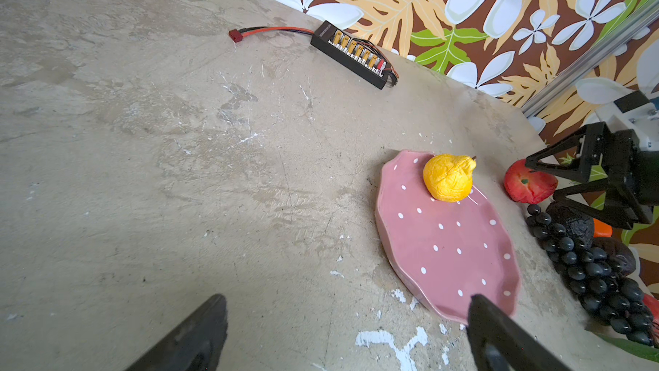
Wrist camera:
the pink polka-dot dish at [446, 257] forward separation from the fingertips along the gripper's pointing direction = 5.3 inches
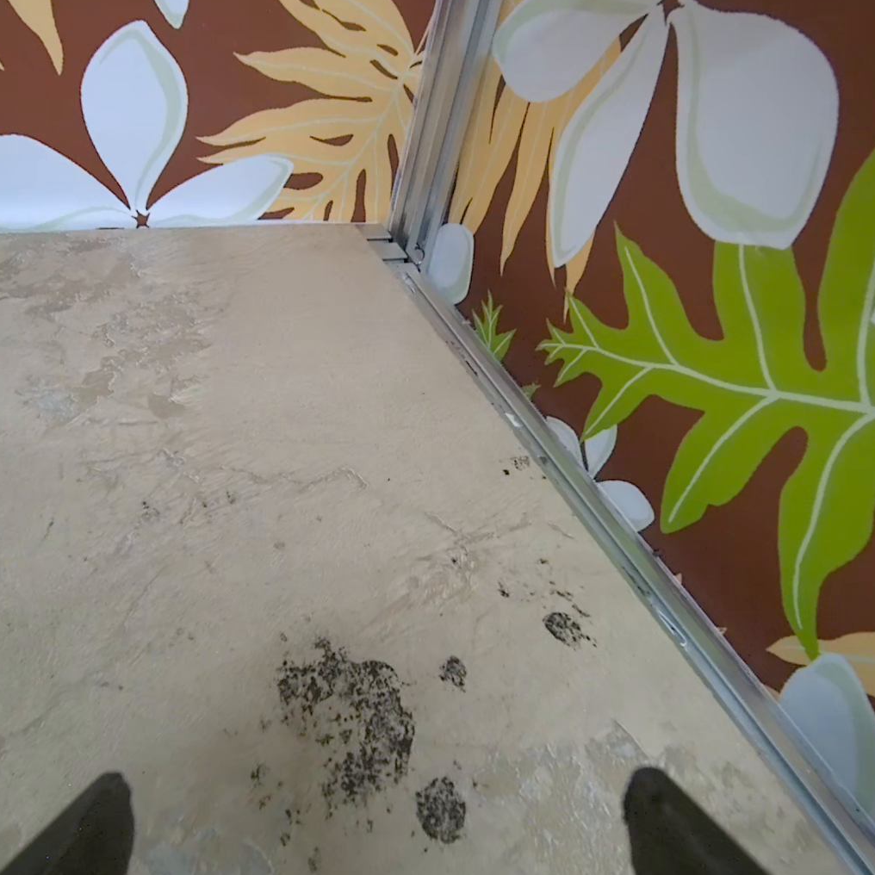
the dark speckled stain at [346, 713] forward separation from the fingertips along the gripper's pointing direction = 3.7 inches
